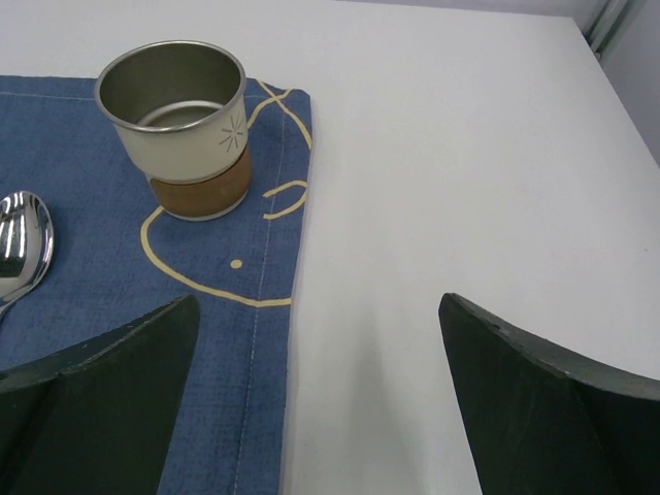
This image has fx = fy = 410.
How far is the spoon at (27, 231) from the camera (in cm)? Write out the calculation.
True span: about 6.1 cm
Edges: (27, 192), (27, 293)
Apparent span = 293 - 192 = 101 px
Distance from the camera = focal length * true span / apparent span = 410 * 6.1 / 101 = 24.8 cm
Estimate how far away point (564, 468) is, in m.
0.074
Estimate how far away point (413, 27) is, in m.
0.415
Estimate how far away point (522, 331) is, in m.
0.108
